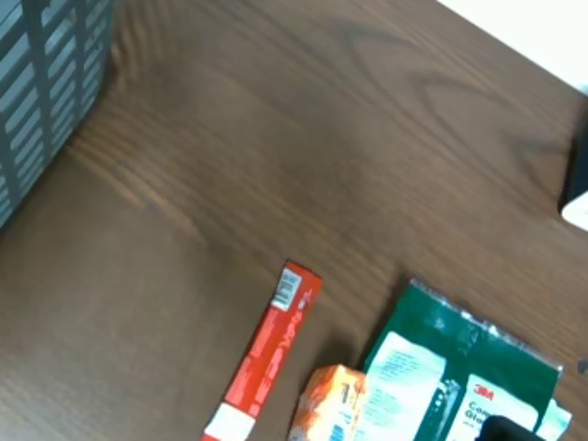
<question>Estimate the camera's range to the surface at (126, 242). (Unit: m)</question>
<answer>The depth is 0.424 m.</answer>
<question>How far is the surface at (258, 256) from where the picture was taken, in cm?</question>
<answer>45.4 cm.</answer>
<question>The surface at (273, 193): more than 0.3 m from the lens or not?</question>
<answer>Yes.</answer>
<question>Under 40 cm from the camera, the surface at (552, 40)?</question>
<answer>No.</answer>
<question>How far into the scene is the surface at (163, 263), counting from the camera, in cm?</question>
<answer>About 42.8 cm.</answer>
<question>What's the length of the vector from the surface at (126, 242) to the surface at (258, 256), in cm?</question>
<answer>Close to 10.6 cm.</answer>
